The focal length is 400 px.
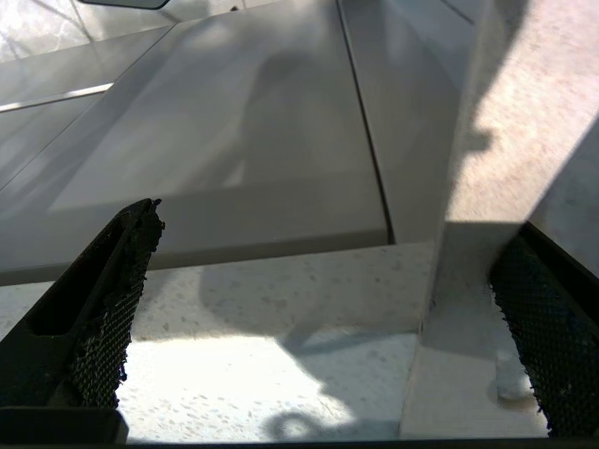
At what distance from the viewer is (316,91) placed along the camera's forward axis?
359 millimetres

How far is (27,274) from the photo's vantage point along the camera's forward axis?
0.22 meters

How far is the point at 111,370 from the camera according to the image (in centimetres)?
8.2

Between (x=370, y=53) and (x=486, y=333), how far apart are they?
1.134 ft

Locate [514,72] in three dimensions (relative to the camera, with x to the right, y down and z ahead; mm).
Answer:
(42, -30, 82)

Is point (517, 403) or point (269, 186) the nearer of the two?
point (517, 403)

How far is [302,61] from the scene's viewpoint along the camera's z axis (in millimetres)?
426

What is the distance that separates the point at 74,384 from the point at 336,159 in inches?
8.58

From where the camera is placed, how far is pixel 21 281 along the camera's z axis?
0.21 m

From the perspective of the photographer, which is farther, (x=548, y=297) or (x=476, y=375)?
(x=476, y=375)

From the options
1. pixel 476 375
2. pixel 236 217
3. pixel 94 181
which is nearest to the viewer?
pixel 476 375

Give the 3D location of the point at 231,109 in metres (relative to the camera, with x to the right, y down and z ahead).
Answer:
(-0.062, -0.103, 0.358)

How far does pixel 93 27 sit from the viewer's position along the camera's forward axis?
0.77m

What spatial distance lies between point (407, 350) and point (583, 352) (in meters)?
0.07

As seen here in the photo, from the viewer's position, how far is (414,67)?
36.3cm

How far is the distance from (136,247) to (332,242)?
0.12m

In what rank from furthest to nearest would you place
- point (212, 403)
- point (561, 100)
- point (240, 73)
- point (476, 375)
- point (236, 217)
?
point (240, 73) > point (236, 217) > point (212, 403) > point (476, 375) > point (561, 100)

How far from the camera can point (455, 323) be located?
0.13m

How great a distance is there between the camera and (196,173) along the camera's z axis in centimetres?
27.9

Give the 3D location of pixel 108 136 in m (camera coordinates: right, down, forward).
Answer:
(-0.176, -0.081, 0.357)

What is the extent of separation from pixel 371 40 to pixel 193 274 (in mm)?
372

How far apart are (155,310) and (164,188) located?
133 mm

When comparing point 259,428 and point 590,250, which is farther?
point 259,428
